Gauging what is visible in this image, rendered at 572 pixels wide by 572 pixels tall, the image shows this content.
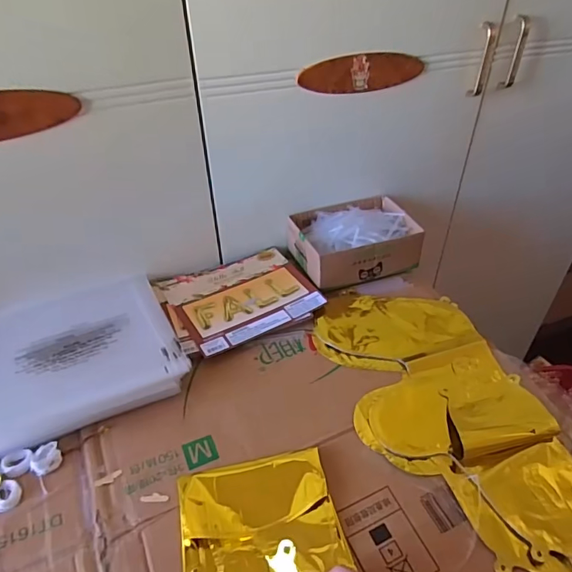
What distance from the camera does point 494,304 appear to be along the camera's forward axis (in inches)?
57.66

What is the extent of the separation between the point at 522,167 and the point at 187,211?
3.280 feet

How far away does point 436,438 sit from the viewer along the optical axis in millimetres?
514

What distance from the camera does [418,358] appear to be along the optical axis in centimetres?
60.0

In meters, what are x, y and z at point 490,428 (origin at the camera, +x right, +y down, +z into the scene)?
(0.235, 0.164, 0.513)

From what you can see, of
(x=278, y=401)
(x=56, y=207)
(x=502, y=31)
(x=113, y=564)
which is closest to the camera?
(x=113, y=564)

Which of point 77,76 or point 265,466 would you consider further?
point 77,76

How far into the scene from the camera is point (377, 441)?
0.513 m

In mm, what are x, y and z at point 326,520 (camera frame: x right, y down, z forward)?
(40, 228, 443)

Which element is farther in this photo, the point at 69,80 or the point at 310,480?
the point at 69,80

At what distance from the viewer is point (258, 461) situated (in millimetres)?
491

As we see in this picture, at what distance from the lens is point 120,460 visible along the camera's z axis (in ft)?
1.676

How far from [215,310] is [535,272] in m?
1.076

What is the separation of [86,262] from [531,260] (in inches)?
47.39

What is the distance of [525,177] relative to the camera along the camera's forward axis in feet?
4.167

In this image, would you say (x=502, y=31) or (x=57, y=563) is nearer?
(x=57, y=563)

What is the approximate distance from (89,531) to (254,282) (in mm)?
382

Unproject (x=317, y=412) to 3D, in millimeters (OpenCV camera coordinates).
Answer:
(38, 151, 546)

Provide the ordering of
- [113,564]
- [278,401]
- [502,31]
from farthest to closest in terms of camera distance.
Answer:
[502,31]
[278,401]
[113,564]

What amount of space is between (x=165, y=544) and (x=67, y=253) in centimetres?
38.7

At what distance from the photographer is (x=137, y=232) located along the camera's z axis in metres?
0.687

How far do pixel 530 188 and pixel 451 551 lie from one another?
1125mm

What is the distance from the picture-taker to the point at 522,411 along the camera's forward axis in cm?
52.7
